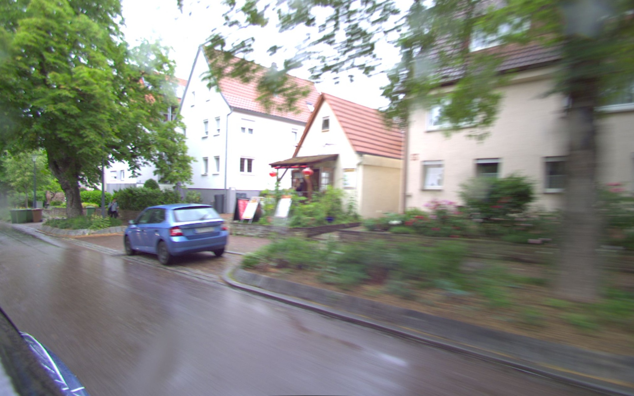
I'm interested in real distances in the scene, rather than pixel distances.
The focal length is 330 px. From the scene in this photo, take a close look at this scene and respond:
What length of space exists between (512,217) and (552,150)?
3620 millimetres

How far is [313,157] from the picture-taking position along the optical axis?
1525 cm

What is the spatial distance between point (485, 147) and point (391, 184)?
16.6 feet

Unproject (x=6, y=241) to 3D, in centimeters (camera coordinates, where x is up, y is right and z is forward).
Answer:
(-180, -1284, 1383)

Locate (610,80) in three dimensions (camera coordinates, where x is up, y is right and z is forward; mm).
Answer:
(1296, 3420, 3778)

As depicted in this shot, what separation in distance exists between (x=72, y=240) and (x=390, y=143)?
15157 mm

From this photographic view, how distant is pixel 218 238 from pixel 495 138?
9257 mm

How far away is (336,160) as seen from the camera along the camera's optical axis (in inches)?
586

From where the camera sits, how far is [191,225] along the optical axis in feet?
26.0

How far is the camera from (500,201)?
7.99 m

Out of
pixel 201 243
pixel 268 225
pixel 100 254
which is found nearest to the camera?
pixel 201 243

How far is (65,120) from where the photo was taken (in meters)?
13.4

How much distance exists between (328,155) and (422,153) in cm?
426

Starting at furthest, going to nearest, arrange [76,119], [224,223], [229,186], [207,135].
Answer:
[207,135] → [229,186] → [76,119] → [224,223]

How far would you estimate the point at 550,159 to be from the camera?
9.97 m

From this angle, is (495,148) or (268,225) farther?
(268,225)

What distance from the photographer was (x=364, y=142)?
14.7 meters

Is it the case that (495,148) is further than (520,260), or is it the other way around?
(495,148)

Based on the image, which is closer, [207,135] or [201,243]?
[201,243]

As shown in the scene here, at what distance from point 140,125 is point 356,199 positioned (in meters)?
11.8

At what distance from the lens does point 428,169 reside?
12.7m

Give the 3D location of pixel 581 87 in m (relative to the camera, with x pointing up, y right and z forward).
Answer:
(1.24, 3.13, 3.83)

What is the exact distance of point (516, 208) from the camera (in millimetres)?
7351
